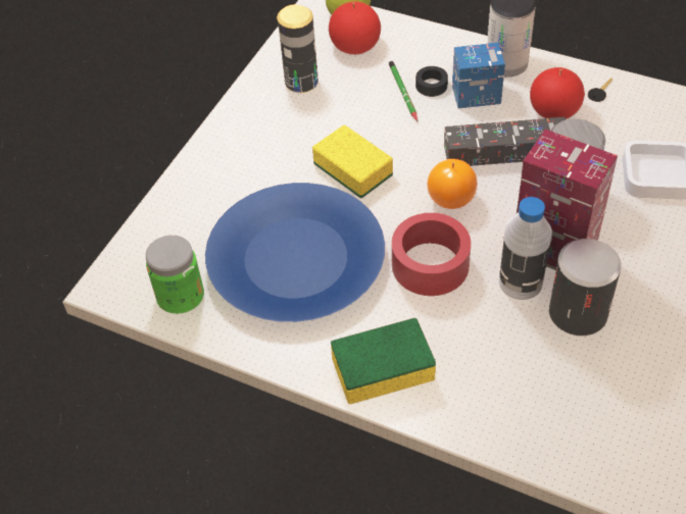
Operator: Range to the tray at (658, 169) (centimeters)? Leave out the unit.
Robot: 147
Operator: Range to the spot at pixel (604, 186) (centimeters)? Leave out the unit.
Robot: 126
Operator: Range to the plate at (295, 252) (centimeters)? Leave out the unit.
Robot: 140
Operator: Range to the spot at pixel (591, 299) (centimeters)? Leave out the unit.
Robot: 123
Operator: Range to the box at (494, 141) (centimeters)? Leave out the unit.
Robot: 147
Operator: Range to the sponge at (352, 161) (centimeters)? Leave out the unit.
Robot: 146
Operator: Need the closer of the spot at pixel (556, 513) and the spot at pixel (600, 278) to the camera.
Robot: spot at pixel (600, 278)
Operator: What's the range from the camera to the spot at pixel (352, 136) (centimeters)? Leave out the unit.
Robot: 149
